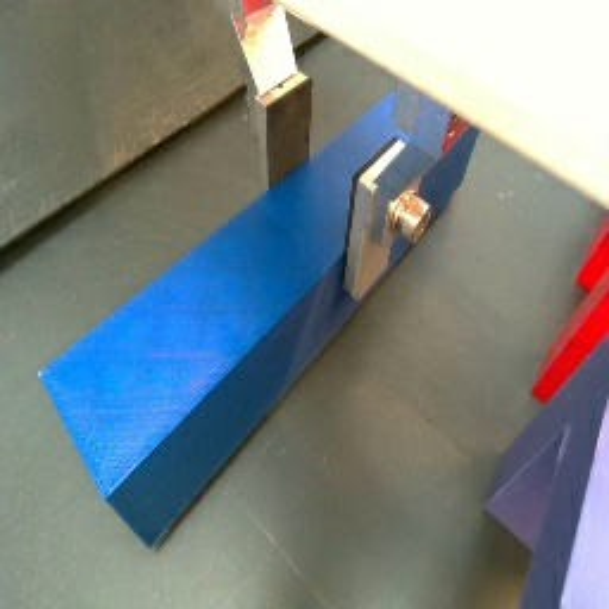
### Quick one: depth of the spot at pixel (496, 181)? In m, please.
0.219 m

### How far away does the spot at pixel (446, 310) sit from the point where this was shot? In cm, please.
17.2 cm

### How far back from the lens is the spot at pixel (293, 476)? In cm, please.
13.4 cm

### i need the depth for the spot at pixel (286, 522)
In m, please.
0.127 m

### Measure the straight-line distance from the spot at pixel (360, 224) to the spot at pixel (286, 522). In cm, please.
8.2 cm

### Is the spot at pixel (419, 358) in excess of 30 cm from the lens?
no

